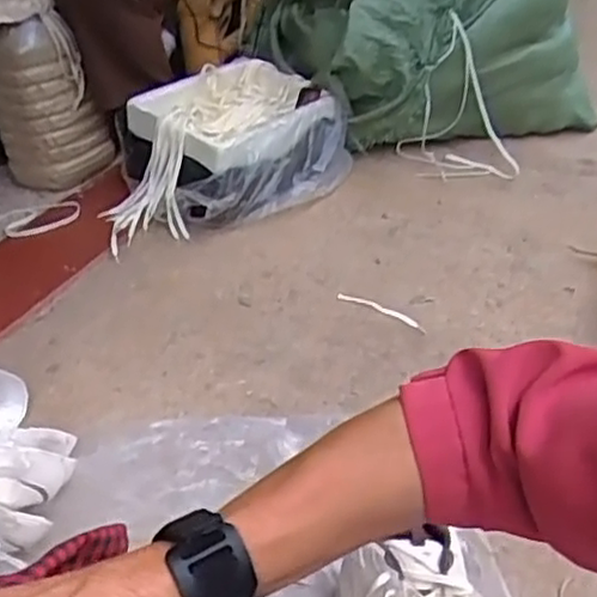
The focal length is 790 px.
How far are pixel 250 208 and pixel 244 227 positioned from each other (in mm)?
37

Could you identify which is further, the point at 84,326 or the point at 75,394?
the point at 84,326

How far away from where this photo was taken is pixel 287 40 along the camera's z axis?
1652 millimetres

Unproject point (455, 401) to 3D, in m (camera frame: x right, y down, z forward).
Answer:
(0.080, 0.053, 0.400)

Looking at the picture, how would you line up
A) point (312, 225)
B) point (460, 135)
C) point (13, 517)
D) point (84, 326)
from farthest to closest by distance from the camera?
point (460, 135), point (312, 225), point (84, 326), point (13, 517)

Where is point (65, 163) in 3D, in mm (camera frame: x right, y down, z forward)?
(-452, -262, 1530)

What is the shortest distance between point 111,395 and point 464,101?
0.983 meters

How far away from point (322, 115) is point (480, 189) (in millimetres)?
358

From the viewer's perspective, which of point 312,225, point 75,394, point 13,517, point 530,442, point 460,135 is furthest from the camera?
point 460,135

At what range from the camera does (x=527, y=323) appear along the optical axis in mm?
1247

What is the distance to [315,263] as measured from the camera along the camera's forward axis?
137.7cm

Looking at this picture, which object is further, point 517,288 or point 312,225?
point 312,225

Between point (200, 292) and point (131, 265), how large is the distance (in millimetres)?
132

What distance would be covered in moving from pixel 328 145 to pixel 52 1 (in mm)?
560

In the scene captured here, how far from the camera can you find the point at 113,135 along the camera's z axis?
5.008 ft

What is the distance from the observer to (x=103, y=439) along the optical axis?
102.6 cm

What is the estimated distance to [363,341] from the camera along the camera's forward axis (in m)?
1.227

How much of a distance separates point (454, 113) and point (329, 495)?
1406 millimetres

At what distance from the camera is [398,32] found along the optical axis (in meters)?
1.493

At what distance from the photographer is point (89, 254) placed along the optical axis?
54.30 inches

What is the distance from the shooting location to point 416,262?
4.564ft

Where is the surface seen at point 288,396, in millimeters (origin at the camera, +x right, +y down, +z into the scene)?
(-13, 139, 1117)

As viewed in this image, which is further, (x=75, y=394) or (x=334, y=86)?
(x=334, y=86)
